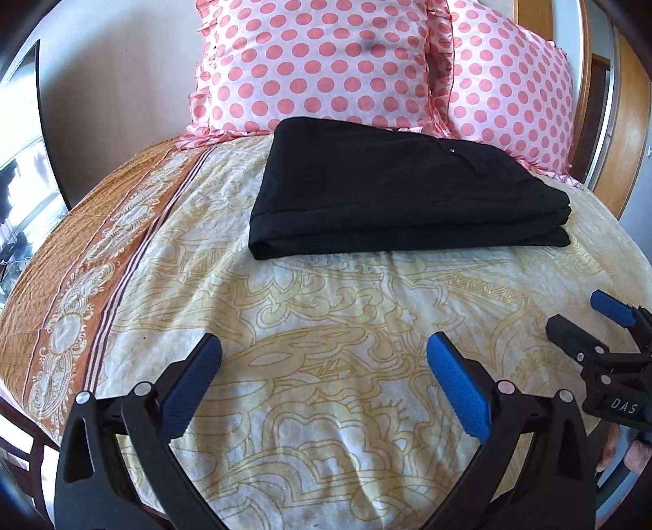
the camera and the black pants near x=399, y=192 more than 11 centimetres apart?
Yes.

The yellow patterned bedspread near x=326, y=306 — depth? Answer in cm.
13.4 centimetres.

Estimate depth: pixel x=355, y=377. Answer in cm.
10.6 centimetres.

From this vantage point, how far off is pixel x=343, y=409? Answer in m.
0.095 metres.

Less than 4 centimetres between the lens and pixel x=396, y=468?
No.

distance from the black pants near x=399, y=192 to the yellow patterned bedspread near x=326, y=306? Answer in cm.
11.2 centimetres.

